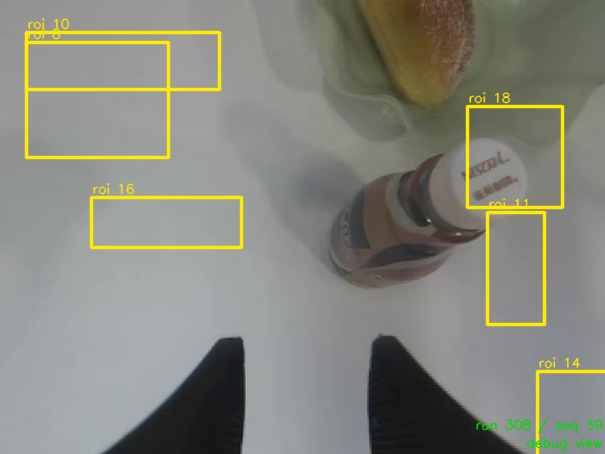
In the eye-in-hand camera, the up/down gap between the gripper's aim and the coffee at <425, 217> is 0.4 centimeters up.
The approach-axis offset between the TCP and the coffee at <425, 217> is 10.1 centimeters.
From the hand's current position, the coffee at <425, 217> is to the right.
